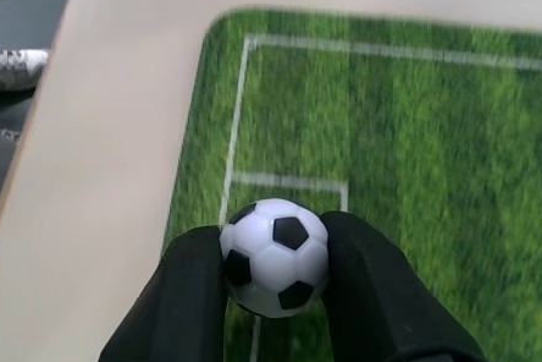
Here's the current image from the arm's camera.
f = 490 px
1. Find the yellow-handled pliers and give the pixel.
no yellow-handled pliers visible
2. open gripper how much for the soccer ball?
1.9cm
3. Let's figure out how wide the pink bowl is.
not found
